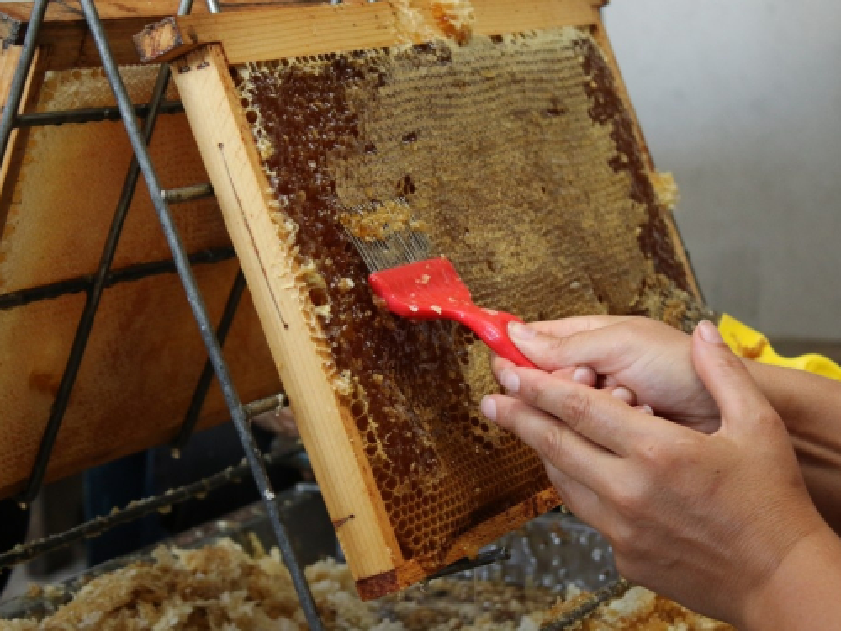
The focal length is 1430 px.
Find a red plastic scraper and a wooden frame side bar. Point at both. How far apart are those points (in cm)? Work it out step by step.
Red plastic scraper: at (444, 303), depth ≈ 59.0 cm
Wooden frame side bar: at (285, 313), depth ≈ 57.0 cm
Gap in the image plane ≈ 6.4 cm
Depth gap = 59.0 - 57.0 = 2.0 cm
Straight-line distance = √(gap in the image plane² + depth gap²) = √(6.4² + 2.0²) = 6.7 cm
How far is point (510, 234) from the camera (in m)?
0.661
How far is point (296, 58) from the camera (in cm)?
60.4
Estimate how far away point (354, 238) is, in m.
0.594
